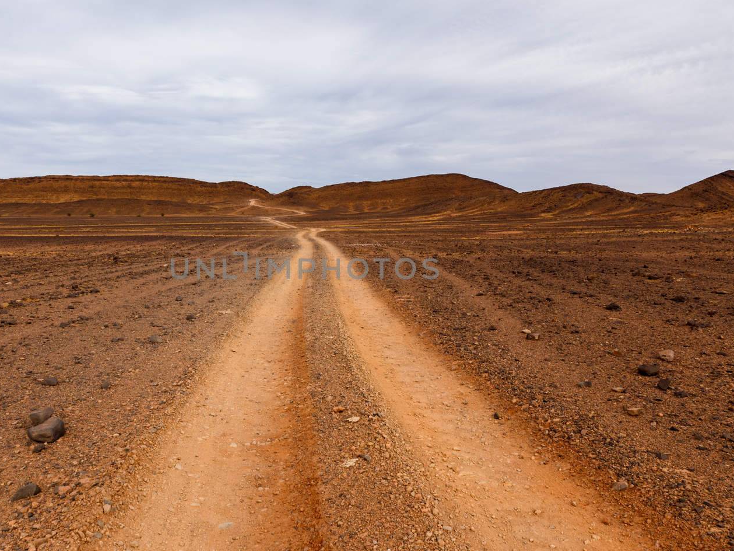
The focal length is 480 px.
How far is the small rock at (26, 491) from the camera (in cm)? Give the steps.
Opposite edges: (11, 499), (38, 485)
Real size ~ 23.5 cm
Apparent size = sqrt((38 - 11)**2 + (499 - 485)**2) = 30 px
Distance from the camera = focal length * real size / apparent size = 480 * 23.5 / 30 = 376.0 cm
